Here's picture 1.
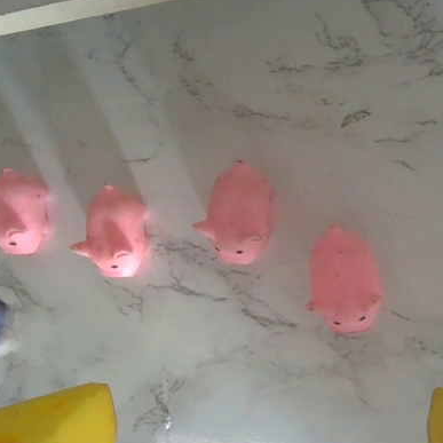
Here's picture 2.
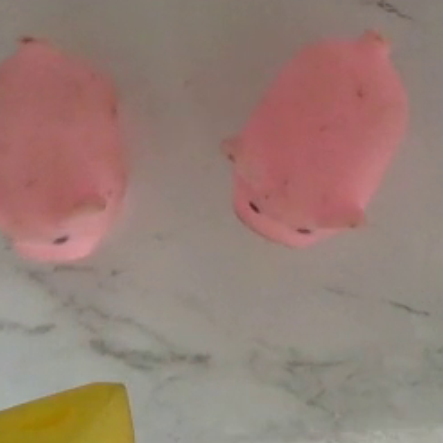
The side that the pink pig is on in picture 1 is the right.
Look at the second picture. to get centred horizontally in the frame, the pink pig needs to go left.
